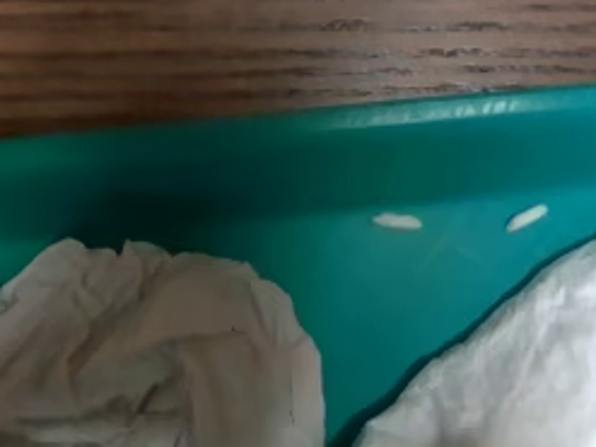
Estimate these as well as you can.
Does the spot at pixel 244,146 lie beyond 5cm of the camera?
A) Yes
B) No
A

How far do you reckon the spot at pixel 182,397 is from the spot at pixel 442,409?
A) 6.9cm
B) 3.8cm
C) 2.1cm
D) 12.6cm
B

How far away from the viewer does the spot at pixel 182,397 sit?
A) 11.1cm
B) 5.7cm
A

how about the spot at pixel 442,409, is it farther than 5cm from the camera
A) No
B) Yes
B

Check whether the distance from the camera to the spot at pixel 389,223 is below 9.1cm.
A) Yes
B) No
B

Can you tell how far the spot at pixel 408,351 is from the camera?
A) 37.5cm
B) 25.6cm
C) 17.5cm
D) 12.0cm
D

